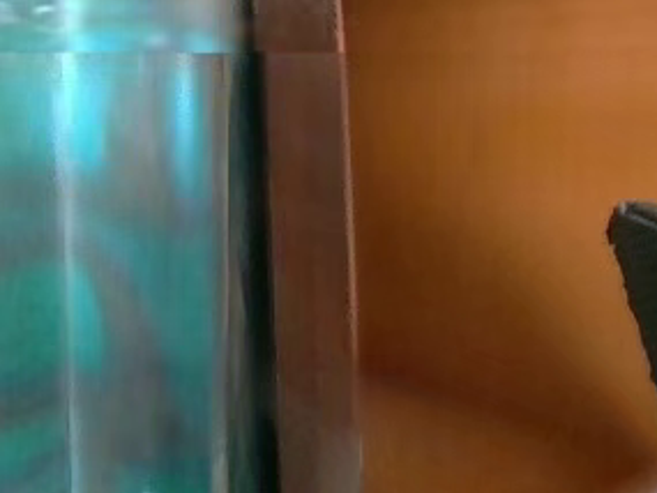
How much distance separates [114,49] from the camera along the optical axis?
6.7cm

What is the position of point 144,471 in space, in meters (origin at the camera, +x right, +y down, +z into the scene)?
(-0.014, 0.017, 0.071)

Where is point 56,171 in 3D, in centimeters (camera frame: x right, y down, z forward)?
(-2.0, -0.6, 6.6)

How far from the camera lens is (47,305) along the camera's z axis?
0.220ft

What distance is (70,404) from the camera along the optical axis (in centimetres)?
6.8

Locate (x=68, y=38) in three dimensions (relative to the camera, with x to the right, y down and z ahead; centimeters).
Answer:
(-2.0, -1.6, 6.6)

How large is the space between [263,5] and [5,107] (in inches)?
0.90

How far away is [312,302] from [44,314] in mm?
25

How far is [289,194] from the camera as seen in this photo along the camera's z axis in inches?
3.11

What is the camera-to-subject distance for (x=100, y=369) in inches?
2.71

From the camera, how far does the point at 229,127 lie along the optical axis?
7.2 centimetres

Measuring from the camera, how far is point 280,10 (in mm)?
76

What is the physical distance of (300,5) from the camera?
0.08m

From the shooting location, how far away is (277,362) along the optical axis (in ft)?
0.26
